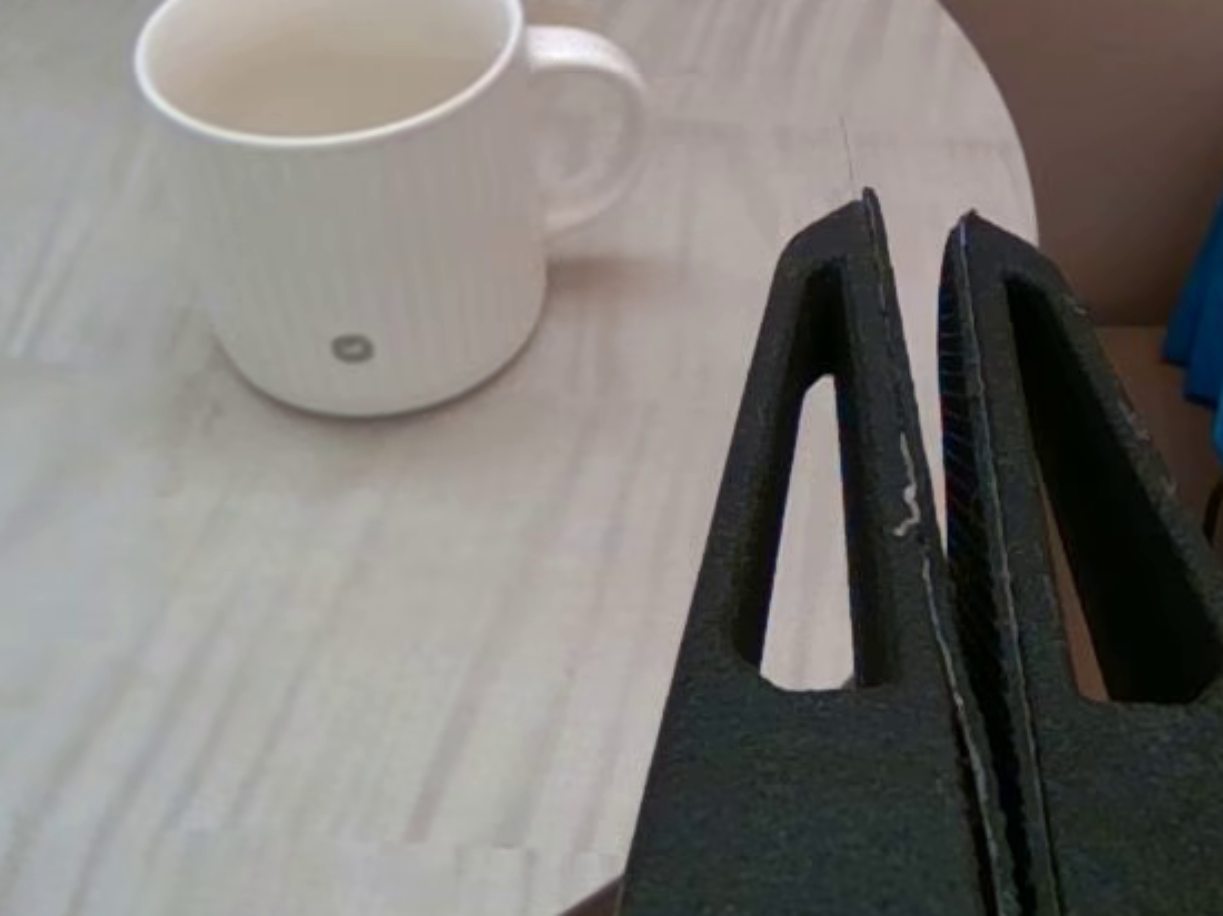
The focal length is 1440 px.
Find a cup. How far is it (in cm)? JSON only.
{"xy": [368, 170], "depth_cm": 32.7}
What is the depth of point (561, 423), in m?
0.390
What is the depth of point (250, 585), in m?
0.347
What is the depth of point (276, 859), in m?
0.297
